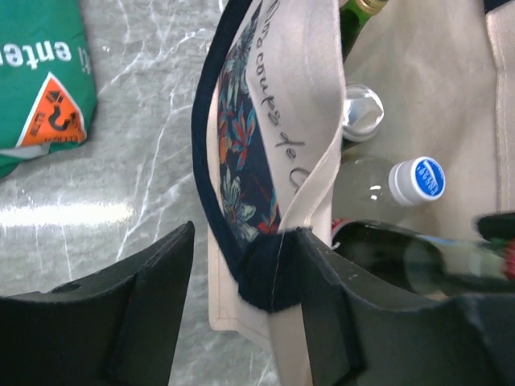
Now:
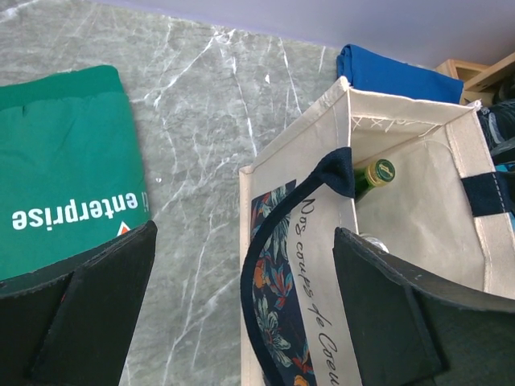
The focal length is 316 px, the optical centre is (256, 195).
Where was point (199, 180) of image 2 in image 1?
[157, 54]
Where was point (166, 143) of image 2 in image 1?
[115, 8]
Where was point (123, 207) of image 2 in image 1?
[51, 57]
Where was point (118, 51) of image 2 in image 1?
out of view
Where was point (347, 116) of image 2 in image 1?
out of view
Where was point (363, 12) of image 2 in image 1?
out of view
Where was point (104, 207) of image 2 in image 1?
[25, 54]
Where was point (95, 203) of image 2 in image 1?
[12, 48]
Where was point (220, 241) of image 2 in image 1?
[182, 124]
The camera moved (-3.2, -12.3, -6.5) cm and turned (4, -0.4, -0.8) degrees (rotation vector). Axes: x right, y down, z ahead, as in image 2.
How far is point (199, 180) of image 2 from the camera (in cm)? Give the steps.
Same point in image 1: (157, 54)
Lens distortion: small
Corrected for the turn = (157, 54) rotated by (-4, 0.4, 0.8) degrees = (164, 79)
Shift in y = 79 - 180 = -101 px
Pixels from centre = 79 - 195 = -116 px
Depth = (focal length * move down - pixels from centre * move ahead) / shift = (316 * (-12.3) - (-116) * (-6.5)) / (-101) = (-3886.8 - 754) / (-101) = -4640.8 / (-101) = 45.9 cm
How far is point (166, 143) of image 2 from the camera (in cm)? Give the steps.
Same point in image 1: (115, 8)
Lens distortion: small
Corrected for the turn = (115, 8) rotated by (-4, 0.4, 0.8) degrees = (125, 35)
Shift in y = 35 - 143 = -108 px
Pixels from centre = 35 - 195 = -160 px
Depth = (focal length * move down - pixels from centre * move ahead) / shift = (316 * (-12.3) - (-160) * (-6.5)) / (-108) = (-3886.8 - 1040) / (-108) = -4926.8 / (-108) = 45.6 cm
